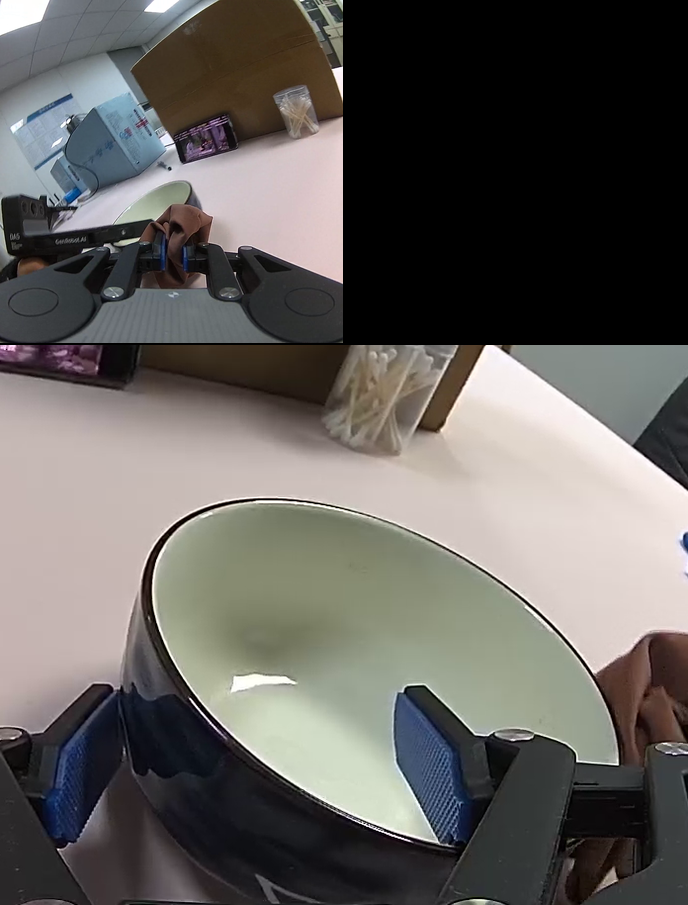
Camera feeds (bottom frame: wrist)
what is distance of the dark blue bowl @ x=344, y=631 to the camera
19.8 centimetres
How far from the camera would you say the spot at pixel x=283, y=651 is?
19.3 centimetres
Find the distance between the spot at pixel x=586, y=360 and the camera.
324.9 centimetres
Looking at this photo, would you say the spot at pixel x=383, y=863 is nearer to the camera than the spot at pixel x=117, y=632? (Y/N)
Y
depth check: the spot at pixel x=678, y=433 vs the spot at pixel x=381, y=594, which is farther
the spot at pixel x=678, y=433
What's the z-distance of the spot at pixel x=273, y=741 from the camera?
17.7 centimetres
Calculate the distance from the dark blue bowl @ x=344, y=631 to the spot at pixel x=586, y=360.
349.5 centimetres
